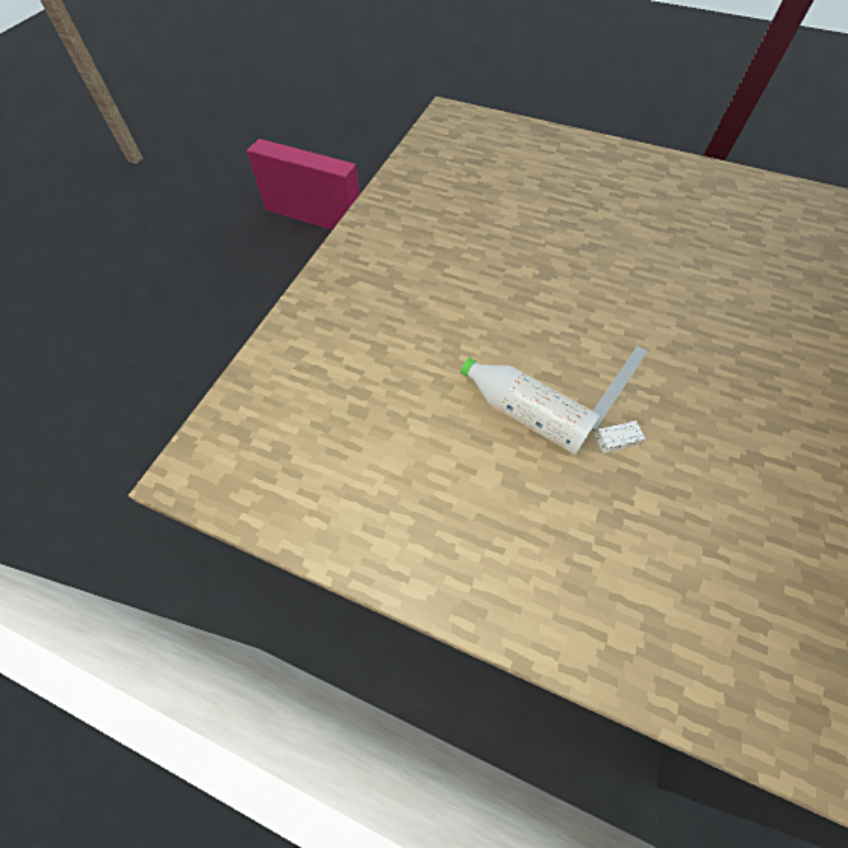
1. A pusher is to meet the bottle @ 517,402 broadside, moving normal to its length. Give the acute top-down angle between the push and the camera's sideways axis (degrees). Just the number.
54
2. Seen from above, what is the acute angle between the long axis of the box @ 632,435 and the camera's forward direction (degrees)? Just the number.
76
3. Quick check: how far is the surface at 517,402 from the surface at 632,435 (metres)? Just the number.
0.19
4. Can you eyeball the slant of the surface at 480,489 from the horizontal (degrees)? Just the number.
0
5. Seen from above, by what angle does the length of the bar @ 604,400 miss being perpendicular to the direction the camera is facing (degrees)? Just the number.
53
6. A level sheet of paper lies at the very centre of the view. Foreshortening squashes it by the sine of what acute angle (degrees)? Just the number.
60
